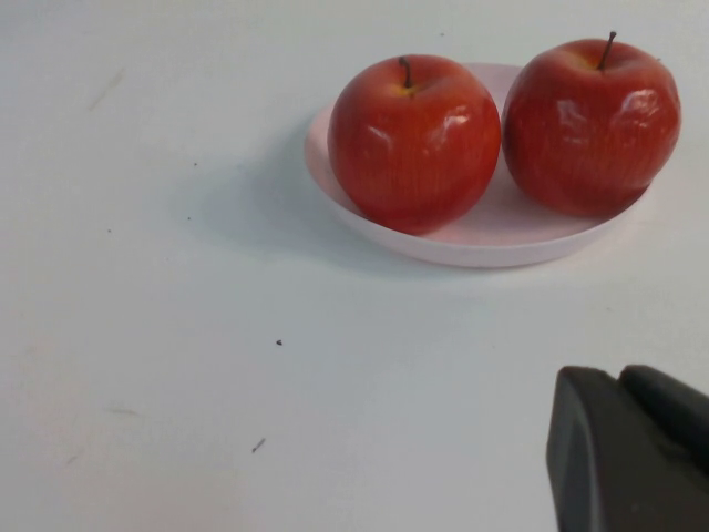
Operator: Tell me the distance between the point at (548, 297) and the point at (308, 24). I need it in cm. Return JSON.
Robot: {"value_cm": 34.1}
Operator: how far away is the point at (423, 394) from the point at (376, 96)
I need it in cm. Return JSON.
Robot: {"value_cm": 12.5}
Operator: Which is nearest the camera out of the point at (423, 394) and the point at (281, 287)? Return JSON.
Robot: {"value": "point at (423, 394)"}
